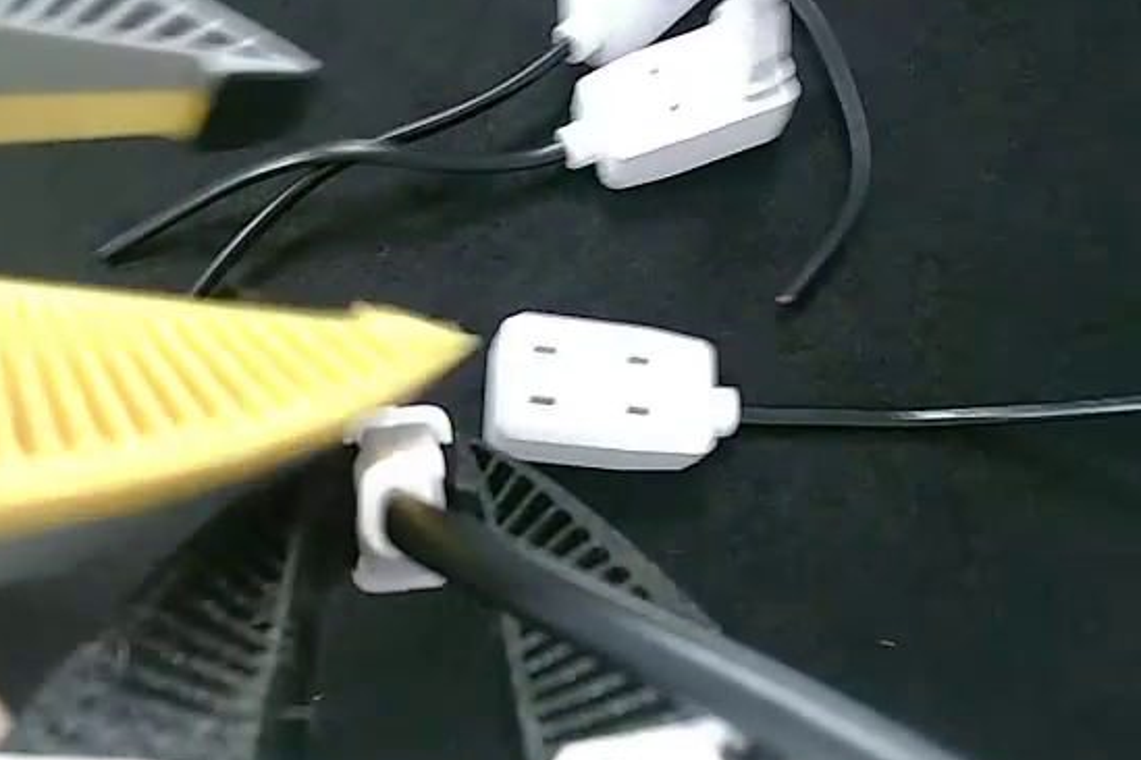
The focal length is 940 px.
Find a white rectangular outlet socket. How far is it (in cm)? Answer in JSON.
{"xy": [612, 397], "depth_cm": 20.9}
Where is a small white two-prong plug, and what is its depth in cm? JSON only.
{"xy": [385, 472], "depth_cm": 11.6}
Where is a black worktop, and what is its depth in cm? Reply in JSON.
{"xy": [975, 580], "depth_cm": 20.9}
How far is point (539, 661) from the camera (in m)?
0.090
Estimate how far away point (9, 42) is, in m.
0.108
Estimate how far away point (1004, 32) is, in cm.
26.5
